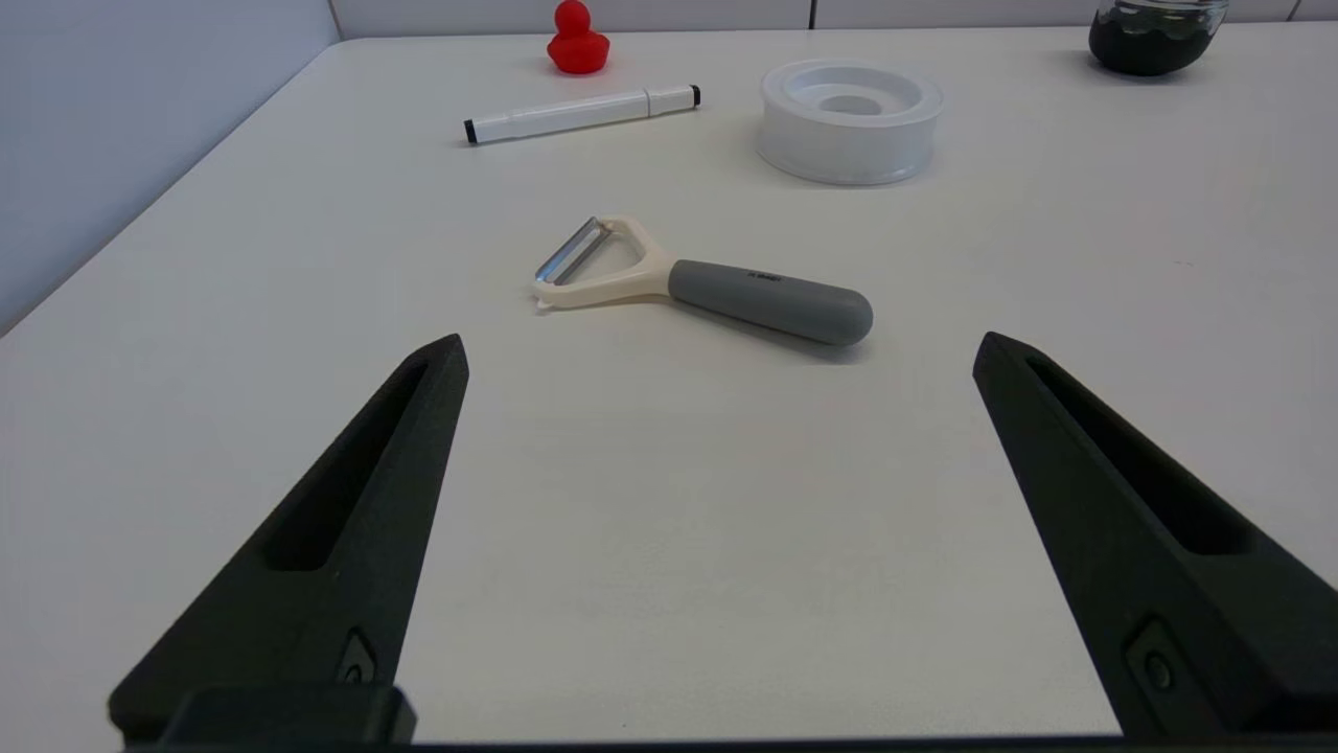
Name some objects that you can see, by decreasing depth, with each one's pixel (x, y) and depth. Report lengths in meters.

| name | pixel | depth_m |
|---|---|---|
| red figurine | [575, 49] | 0.491 |
| white marker | [641, 104] | 0.445 |
| white round container | [844, 121] | 0.352 |
| gray vegetable peeler | [806, 309] | 0.266 |

